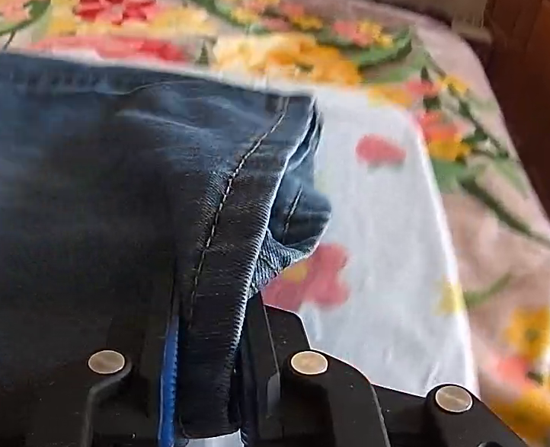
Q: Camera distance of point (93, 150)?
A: Depth: 20.6 centimeters.
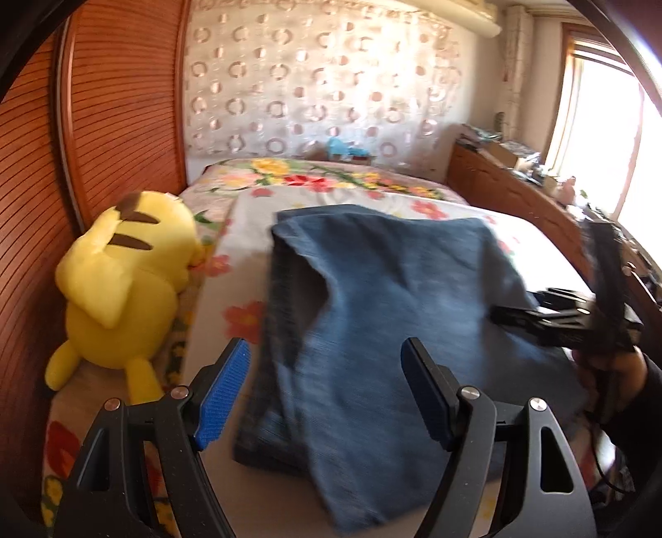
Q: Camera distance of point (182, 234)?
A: Depth: 48.3 centimeters.
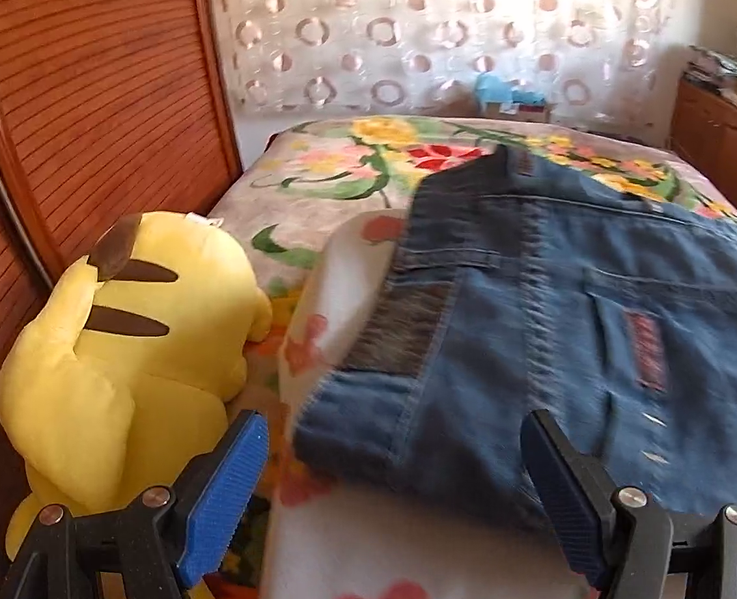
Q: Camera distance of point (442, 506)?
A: Depth: 12.9 centimeters.
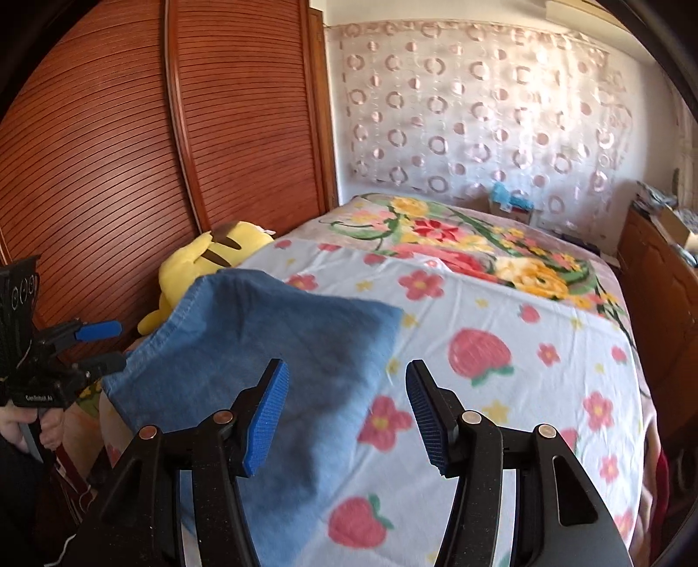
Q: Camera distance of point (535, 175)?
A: Depth: 140.4 centimeters.
